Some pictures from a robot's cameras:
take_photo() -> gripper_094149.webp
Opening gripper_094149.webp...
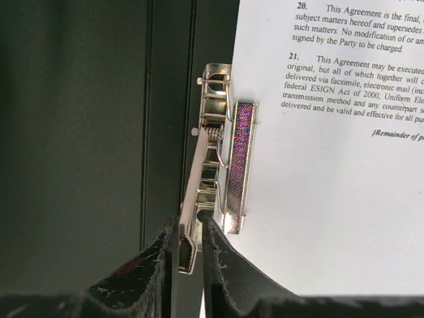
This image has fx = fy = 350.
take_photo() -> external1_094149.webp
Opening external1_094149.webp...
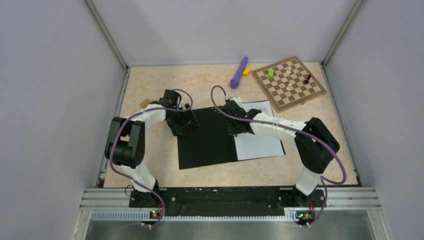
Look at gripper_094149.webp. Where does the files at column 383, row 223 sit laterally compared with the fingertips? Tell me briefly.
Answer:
That's 10.0 centimetres right.
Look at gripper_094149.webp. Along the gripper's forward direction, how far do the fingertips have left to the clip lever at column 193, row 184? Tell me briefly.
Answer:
2.8 centimetres ahead.
